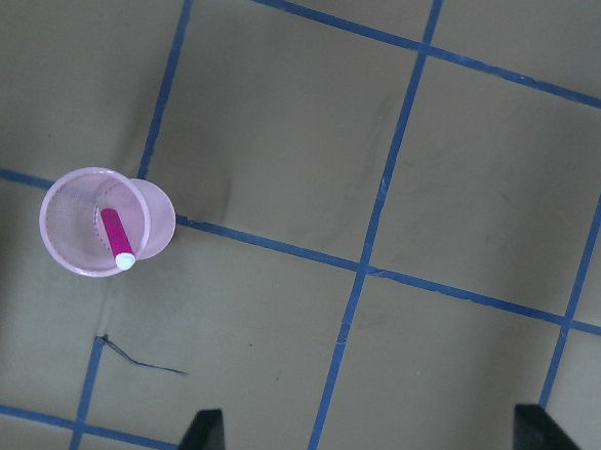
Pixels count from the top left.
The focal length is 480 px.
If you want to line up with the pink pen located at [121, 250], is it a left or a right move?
To reach the pink pen located at [121, 250], the hand has to go left.
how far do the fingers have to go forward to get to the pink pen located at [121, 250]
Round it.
In the pointing direction, the distance still to close between the jaws and the pink pen located at [121, 250] is 9 in.
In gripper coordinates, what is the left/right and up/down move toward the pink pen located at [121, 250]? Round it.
To center the pink pen located at [121, 250] on the tool axis, the gripper moves 7 in to the left and 1 in up.
